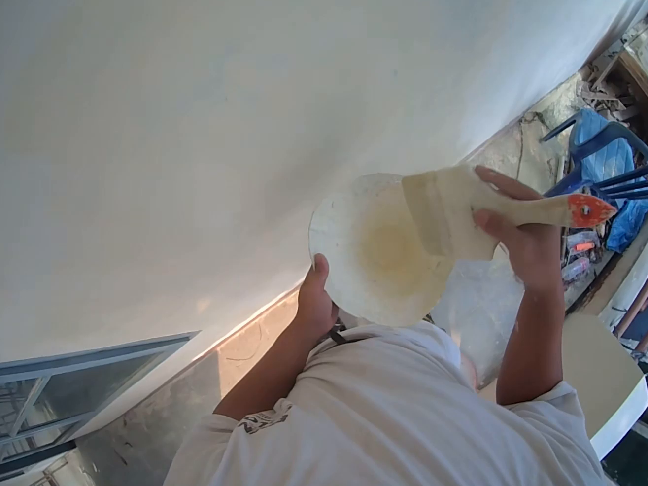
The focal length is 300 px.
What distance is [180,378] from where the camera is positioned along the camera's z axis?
4.727 ft

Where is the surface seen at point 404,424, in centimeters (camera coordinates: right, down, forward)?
(6.6, 14.6, 20.8)

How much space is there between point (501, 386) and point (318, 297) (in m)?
0.28

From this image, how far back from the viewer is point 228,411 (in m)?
0.35

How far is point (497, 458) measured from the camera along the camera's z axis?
15.1cm

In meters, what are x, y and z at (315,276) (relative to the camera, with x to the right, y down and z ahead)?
(-0.012, 0.045, 0.407)

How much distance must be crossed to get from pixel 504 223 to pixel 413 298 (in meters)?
0.22

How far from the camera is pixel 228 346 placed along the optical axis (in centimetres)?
145.1

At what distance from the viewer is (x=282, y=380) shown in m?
0.37

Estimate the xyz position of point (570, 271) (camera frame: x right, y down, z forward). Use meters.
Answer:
(1.148, 0.117, 1.058)

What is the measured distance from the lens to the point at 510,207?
0.761 feet

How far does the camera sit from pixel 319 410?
10.08 inches

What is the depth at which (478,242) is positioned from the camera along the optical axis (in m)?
0.27

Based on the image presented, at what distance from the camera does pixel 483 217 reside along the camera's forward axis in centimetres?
25.0

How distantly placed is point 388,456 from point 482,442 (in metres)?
0.07
